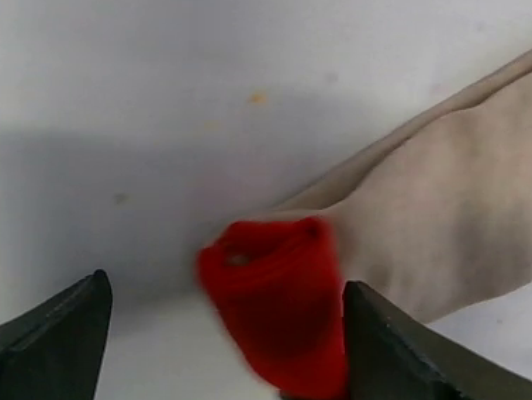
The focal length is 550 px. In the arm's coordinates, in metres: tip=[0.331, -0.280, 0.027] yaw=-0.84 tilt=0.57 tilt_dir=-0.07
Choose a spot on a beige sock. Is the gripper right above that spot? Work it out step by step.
Beige sock: pixel (448, 210)
Going straight down, the gripper lands at: (225, 290)
Error right in the picture: about 0.087 m
Error up in the picture: about 0.003 m
Picture right, in the arm's axes = (cos(yaw), sin(yaw)) = (cos(-0.84), sin(-0.84)) = (0.667, -0.745)
Picture up, in the arm's axes = (-sin(yaw), cos(yaw)) = (0.745, 0.667)
Move = error right * picture right + error up * picture up = 0.087 * (0.667, -0.745) + 0.003 * (0.745, 0.667) = (0.060, -0.063) m
Goal = tip + move = (0.331, -0.280) + (0.060, -0.063) = (0.391, -0.343) m
Length of the move = sqrt(0.060^2 + (-0.063)^2) = 0.087 m
Lined up (within 0.02 m)? 0.087 >= 0.02, so no
